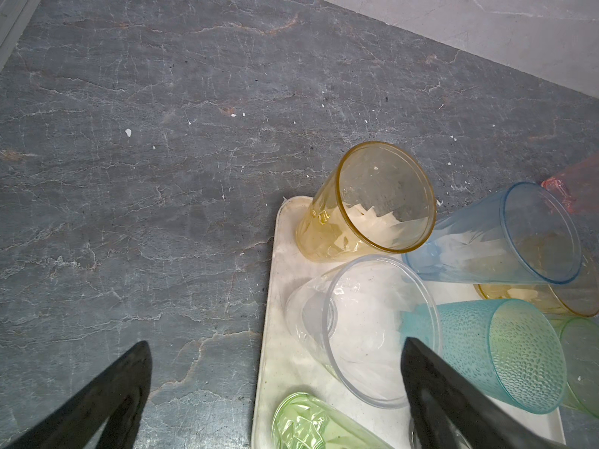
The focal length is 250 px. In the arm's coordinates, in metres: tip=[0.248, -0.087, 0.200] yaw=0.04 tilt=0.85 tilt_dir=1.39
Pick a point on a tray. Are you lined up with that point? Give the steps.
Tray: pixel (289, 372)
Going straight down, the gripper lands at: (235, 331)
Offset right in the picture ≈ 0.060 m
Offset up in the picture ≈ -0.038 m
Picture right, in the arm's axes = (cos(yaw), sin(yaw)) = (cos(0.04), sin(0.04)) = (0.999, 0.040)
Picture up, in the arm's axes = (-sin(yaw), cos(yaw)) = (-0.040, 0.999)
Move = offset right · picture right + offset up · picture up = 0.060 · (0.999, 0.040) + (-0.038) · (-0.040, 0.999) = (0.061, -0.036) m
New position = tip + move = (0.248, -0.087) + (0.061, -0.036) = (0.309, -0.123) m
Distance to move = √(0.061² + (-0.036)²) = 0.071 m
Lined up (within 0.02 m)? 0.071 ≥ 0.02, so no
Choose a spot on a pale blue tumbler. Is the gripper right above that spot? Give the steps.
Pale blue tumbler: pixel (509, 239)
Going straight down, the gripper lands at: (235, 331)
Offset right in the picture ≈ 0.204 m
Offset up in the picture ≈ 0.067 m
Picture right, in the arm's axes = (cos(yaw), sin(yaw)) = (cos(0.04), sin(0.04)) = (0.999, 0.040)
Picture up, in the arm's axes = (-sin(yaw), cos(yaw)) = (-0.040, 0.999)
Move = offset right · picture right + offset up · picture up = 0.204 · (0.999, 0.040) + 0.067 · (-0.040, 0.999) = (0.201, 0.075) m
New position = tip + move = (0.248, -0.087) + (0.201, 0.075) = (0.449, -0.012) m
Distance to move = √(0.201² + 0.075²) = 0.215 m
Lined up (within 0.02 m)? 0.215 ≥ 0.02, so no
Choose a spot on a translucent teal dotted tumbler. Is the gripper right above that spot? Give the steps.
Translucent teal dotted tumbler: pixel (501, 346)
Going straight down, the gripper lands at: (235, 331)
Offset right in the picture ≈ 0.204 m
Offset up in the picture ≈ -0.008 m
Picture right, in the arm's axes = (cos(yaw), sin(yaw)) = (cos(0.04), sin(0.04)) = (0.999, 0.040)
Picture up, in the arm's axes = (-sin(yaw), cos(yaw)) = (-0.040, 0.999)
Move = offset right · picture right + offset up · picture up = 0.204 · (0.999, 0.040) + (-0.008) · (-0.040, 0.999) = (0.204, 0.000) m
New position = tip + move = (0.248, -0.087) + (0.204, 0.000) = (0.452, -0.087) m
Distance to move = √(0.204² + 0.000²) = 0.204 m
Lined up (within 0.02 m)? 0.204 ≥ 0.02, so no
